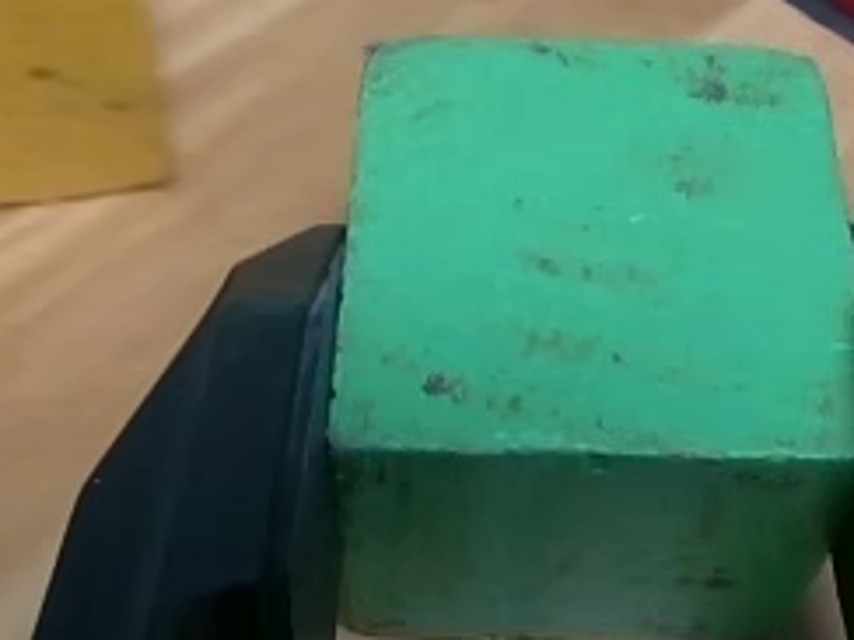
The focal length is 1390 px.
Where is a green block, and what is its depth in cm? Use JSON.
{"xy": [603, 428], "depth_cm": 9.7}
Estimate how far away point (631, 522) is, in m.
0.104
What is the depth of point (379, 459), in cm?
9.7
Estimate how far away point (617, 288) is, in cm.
10.3
